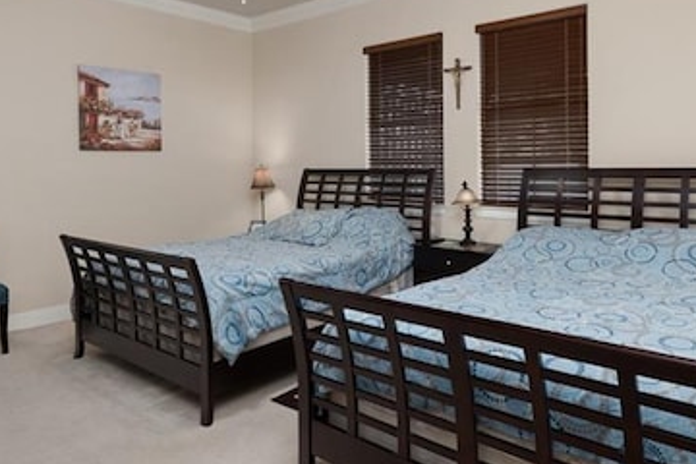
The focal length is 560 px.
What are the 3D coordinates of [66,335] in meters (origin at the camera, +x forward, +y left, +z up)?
(4.68, 2.20, -0.79)

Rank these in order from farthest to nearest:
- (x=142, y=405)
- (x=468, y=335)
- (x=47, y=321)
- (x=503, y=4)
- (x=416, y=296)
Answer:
(x=47, y=321)
(x=503, y=4)
(x=142, y=405)
(x=416, y=296)
(x=468, y=335)

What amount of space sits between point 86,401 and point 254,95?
150 inches

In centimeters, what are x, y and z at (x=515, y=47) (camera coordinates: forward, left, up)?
(414, -131, 144)

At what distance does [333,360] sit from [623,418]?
112 cm

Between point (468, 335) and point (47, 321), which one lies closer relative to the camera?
point (468, 335)

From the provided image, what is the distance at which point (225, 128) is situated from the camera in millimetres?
6090

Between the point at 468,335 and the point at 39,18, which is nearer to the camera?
the point at 468,335

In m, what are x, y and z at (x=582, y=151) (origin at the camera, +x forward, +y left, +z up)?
(3.89, -1.70, 0.58)

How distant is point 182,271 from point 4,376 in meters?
1.51

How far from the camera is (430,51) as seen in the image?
469 cm

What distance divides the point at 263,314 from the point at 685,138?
2.84 meters

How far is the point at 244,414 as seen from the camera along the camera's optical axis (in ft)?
10.5

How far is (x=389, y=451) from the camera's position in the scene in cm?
219

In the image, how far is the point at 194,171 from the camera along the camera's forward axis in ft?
19.3

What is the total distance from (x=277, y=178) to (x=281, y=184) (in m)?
0.08

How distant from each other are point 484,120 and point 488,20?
2.64 ft

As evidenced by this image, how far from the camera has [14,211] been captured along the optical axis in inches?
186

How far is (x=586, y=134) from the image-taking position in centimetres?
384

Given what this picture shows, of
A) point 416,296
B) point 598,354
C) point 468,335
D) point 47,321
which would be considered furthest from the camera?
point 47,321

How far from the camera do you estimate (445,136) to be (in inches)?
183

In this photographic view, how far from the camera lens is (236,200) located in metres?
6.29

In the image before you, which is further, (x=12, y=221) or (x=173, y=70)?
(x=173, y=70)
